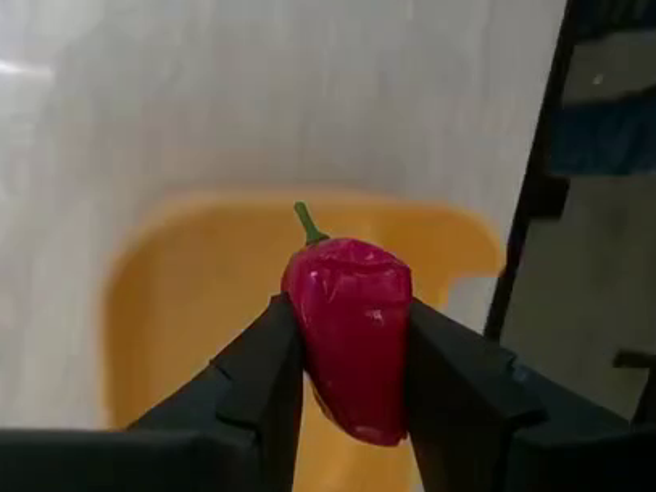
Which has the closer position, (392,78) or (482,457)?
(482,457)

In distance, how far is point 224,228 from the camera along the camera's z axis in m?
0.233

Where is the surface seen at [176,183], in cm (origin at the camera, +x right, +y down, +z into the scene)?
(-6.5, -2.7, 22.0)

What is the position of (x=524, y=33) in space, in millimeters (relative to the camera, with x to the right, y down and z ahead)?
(100, -109, 269)

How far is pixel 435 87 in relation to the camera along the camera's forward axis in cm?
25.8

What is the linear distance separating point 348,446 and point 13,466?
0.901ft

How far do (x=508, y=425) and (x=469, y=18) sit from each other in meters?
0.239

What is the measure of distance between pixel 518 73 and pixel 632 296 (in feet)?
5.678

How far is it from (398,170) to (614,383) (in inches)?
75.26

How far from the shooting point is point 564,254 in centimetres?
154.1

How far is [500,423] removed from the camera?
0.203 ft

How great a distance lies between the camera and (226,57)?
0.701 ft

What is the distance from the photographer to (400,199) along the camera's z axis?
26.8cm

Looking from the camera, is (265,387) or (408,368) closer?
(265,387)

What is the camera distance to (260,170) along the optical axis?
0.234 m

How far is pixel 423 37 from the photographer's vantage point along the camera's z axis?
0.813 ft

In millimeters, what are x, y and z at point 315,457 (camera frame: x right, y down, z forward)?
(-8, 115, 287)

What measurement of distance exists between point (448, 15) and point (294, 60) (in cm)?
8.1

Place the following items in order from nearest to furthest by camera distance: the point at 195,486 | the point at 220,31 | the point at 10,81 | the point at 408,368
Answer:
the point at 195,486
the point at 408,368
the point at 10,81
the point at 220,31

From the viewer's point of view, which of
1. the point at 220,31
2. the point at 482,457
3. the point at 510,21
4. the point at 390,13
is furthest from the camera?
the point at 510,21

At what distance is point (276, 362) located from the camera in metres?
0.075

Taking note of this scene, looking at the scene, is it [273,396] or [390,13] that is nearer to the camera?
[273,396]

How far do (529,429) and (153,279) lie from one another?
19.5 cm
